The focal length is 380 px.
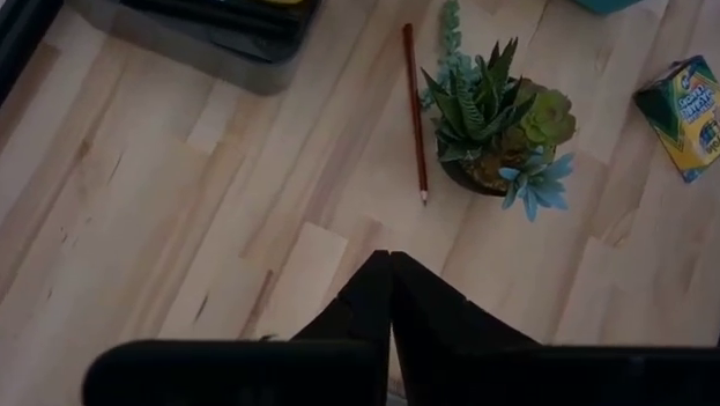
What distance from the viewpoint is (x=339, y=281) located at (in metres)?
0.33

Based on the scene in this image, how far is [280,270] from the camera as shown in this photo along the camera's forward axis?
0.32 m

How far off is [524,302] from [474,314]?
33.9 cm

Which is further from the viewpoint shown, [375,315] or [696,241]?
[696,241]

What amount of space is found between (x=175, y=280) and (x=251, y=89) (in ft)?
0.56

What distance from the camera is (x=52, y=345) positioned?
11.10 inches

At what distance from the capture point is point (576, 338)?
1.236ft

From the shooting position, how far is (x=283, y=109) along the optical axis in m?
0.33

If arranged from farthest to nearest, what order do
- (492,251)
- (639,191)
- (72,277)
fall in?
(639,191) → (492,251) → (72,277)

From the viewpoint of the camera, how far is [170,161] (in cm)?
30.9

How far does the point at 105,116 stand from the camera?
302mm

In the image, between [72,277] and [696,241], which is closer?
[72,277]

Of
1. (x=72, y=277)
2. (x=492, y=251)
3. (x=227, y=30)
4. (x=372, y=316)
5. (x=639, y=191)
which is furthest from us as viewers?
(x=639, y=191)

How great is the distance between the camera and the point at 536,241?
14.72 inches

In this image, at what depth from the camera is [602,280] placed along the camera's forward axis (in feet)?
1.27

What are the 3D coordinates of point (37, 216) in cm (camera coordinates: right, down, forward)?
(-24.9, 1.1, 28.6)

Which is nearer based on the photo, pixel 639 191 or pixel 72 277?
pixel 72 277

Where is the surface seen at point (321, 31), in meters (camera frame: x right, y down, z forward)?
(-0.035, -0.157, 0.343)

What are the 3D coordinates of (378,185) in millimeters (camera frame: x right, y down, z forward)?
(17, -16, 344)

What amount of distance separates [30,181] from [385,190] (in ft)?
0.93

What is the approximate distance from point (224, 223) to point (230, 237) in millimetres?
13

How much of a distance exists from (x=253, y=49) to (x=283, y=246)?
174 mm

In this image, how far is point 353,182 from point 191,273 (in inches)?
6.17
